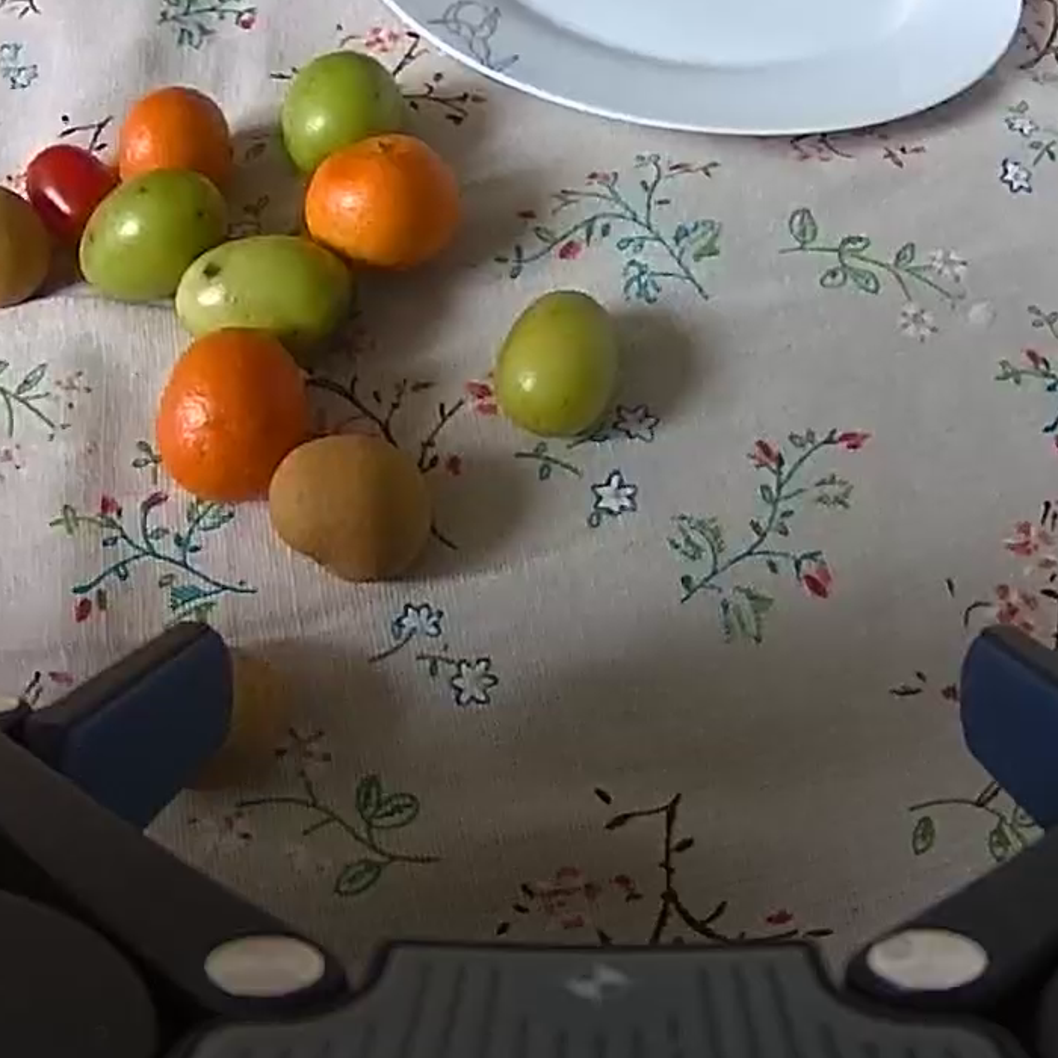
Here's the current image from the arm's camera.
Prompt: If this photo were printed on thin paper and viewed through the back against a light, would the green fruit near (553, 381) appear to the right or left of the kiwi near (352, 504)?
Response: left

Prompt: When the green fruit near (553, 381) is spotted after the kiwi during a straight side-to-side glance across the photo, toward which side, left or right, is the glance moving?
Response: right

